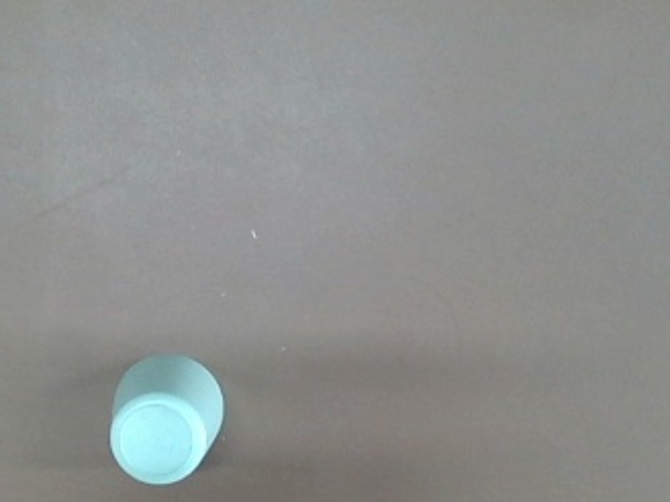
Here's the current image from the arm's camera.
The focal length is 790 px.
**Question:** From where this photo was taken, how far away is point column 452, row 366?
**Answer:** about 55.1 cm

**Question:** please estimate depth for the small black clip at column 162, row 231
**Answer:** not in the image

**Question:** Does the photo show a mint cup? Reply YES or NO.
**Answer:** YES

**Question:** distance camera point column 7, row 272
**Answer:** about 51.1 cm

